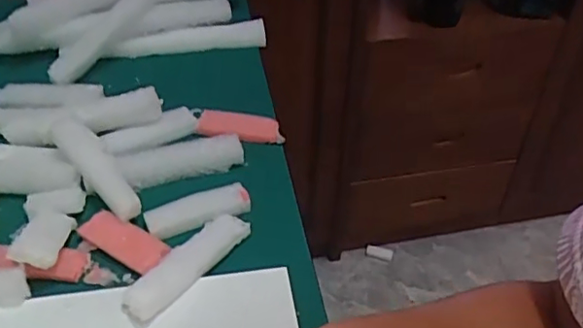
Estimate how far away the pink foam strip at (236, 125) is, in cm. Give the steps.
Edge pixels: (197, 125), (284, 138)
Real size ≈ 8.9 cm
Apparent size = √((284 - 197)² + (138 - 125)²) = 88 px
Focal length ≈ 600 px
Depth = focal length · real size / apparent size = 600 · 8.9 / 88 = 60.7 cm
